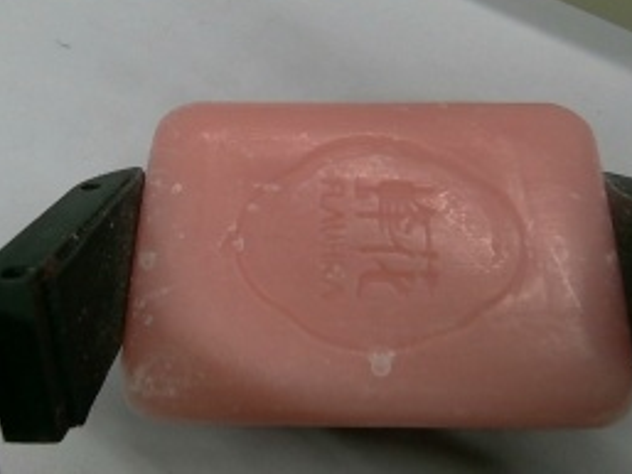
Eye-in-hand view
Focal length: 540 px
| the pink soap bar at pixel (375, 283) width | 4.7 cm |
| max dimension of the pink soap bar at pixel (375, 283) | 7.1 cm |
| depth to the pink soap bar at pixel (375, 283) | 7.6 cm |
